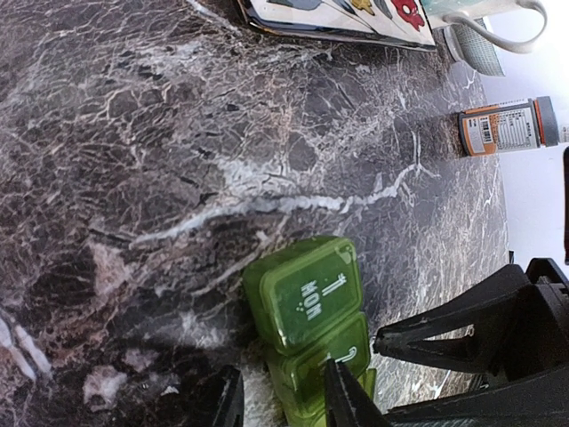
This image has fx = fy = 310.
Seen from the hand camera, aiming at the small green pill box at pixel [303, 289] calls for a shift up.
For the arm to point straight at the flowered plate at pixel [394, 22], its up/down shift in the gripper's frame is 0.14m up.
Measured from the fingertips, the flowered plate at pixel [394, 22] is 0.21m away.
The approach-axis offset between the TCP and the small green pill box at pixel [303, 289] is 0.01m.
